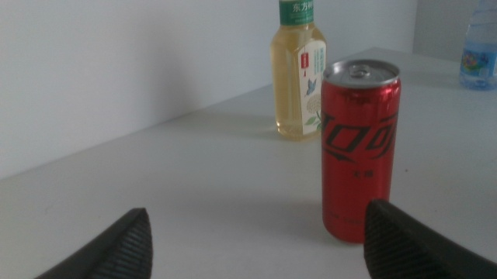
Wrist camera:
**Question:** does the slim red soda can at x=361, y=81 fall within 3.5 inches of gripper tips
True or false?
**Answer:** false

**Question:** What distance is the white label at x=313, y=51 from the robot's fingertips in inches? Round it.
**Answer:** 14

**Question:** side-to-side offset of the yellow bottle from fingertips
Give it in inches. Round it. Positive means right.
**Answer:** 2

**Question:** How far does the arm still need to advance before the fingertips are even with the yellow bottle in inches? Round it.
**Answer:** 13

